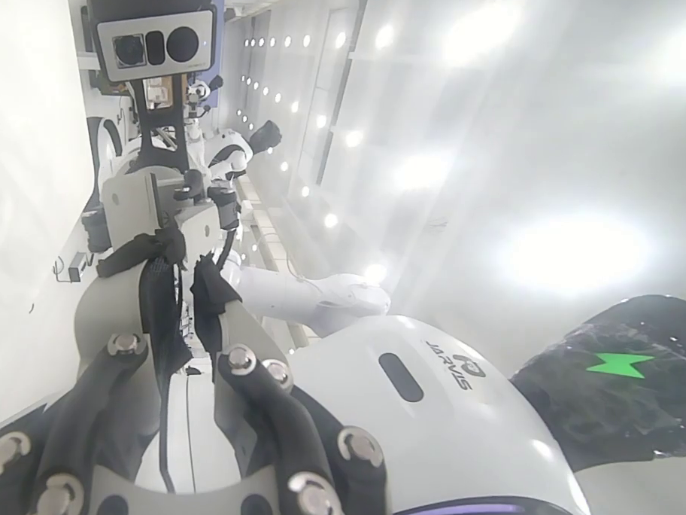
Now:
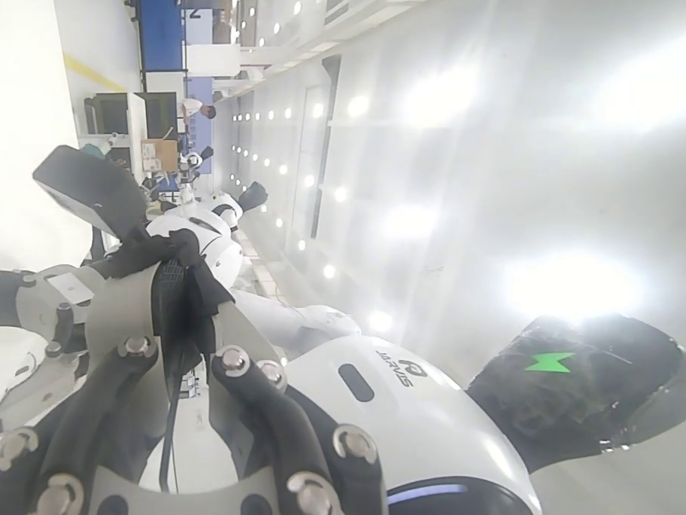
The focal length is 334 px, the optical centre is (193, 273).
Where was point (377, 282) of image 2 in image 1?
[378, 236]
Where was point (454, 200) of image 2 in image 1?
[472, 153]
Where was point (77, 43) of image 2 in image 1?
out of view
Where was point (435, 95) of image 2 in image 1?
[473, 28]
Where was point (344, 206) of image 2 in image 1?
[355, 152]
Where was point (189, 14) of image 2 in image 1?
out of view
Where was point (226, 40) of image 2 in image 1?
out of view
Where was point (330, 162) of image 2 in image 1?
[346, 102]
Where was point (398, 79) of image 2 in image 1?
[435, 6]
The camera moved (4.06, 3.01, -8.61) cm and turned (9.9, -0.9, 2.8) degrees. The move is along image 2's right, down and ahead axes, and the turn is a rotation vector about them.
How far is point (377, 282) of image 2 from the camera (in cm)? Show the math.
Match in image 1: (378, 236)
Lens distortion: small
Corrected for the turn = (378, 236) rotated by (-9.9, 0.9, -2.8) degrees = (383, 285)
Parallax in x = 383 − 377 = 6 px, too small to triangulate
Estimated depth ≈ 509.2 cm
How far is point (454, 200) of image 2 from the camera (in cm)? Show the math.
Match in image 1: (472, 153)
Lens distortion: small
Corrected for the turn = (472, 153) rotated by (-9.9, 0.9, -2.8) degrees = (463, 201)
Parallax in x = 463 − 454 = 9 px, too small to triangulate
Estimated depth ≈ 402.1 cm
